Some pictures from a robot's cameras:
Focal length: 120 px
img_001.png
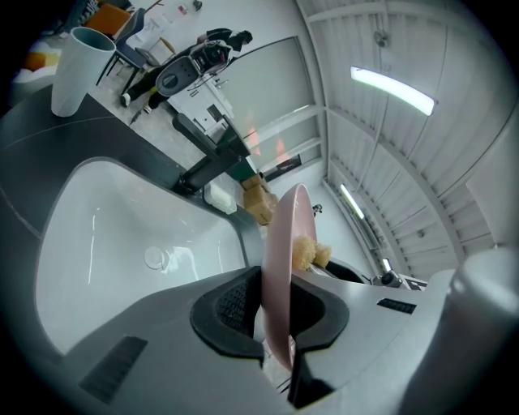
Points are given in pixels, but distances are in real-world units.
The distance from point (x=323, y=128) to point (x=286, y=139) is 111 centimetres.
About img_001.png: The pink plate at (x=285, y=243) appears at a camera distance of 7 centimetres.
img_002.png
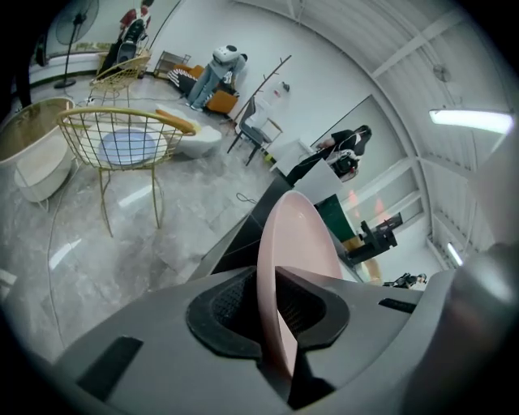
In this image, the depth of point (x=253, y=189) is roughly 159 centimetres.
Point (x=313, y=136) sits 219 centimetres from the camera.
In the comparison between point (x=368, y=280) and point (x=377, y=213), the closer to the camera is point (x=368, y=280).
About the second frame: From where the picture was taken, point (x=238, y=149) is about 192 centimetres away.
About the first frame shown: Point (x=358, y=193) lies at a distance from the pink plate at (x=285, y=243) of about 380 centimetres.
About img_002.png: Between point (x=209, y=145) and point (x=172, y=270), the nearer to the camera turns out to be point (x=172, y=270).
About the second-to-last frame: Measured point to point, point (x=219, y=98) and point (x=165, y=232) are 210 centimetres apart.
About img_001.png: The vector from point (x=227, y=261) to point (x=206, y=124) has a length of 215 centimetres.
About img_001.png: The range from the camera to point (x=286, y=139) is 300 centimetres.
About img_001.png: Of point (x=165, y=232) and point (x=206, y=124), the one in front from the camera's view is point (x=165, y=232).
